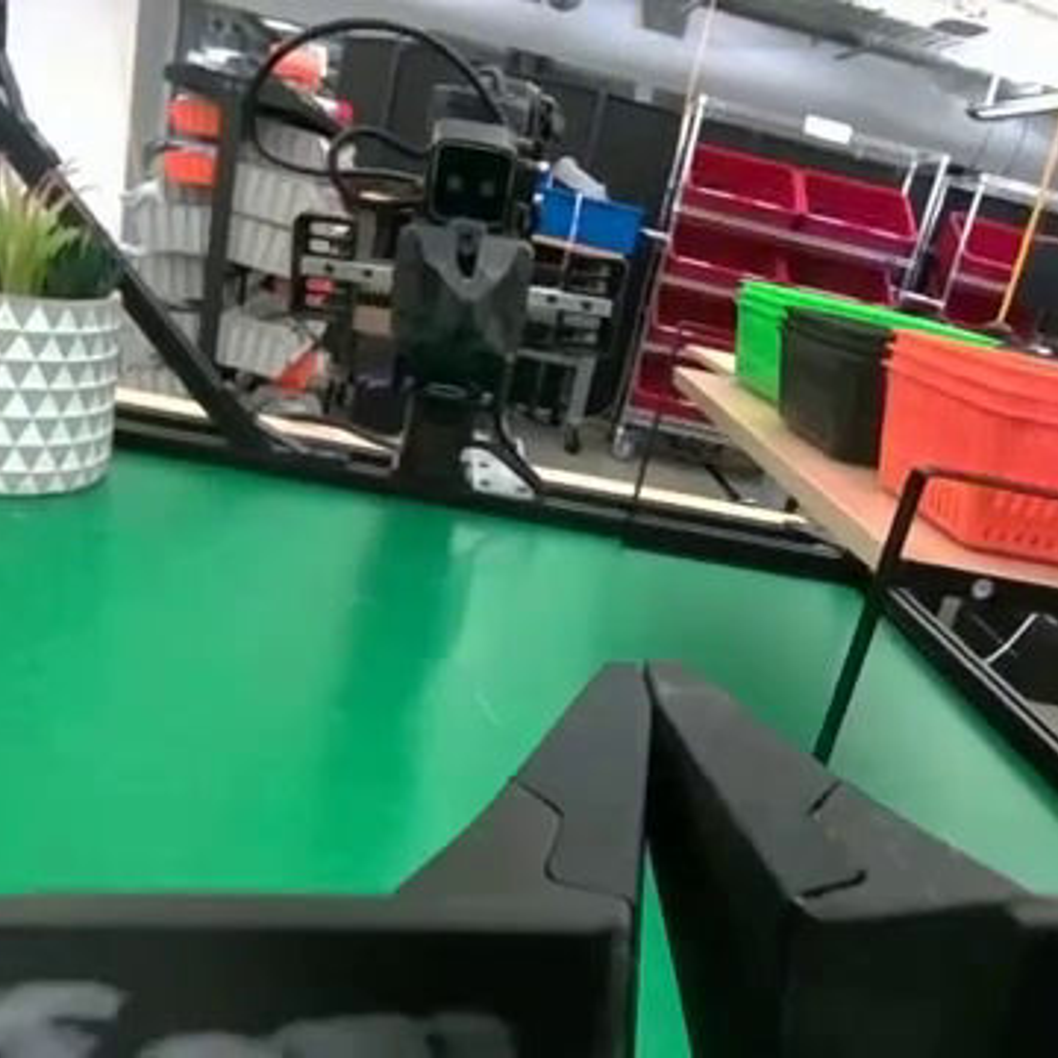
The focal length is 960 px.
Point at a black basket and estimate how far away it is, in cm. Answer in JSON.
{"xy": [830, 401], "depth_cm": 48.6}
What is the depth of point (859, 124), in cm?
521.6
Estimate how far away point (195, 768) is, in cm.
36.9
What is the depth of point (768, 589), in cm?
73.6
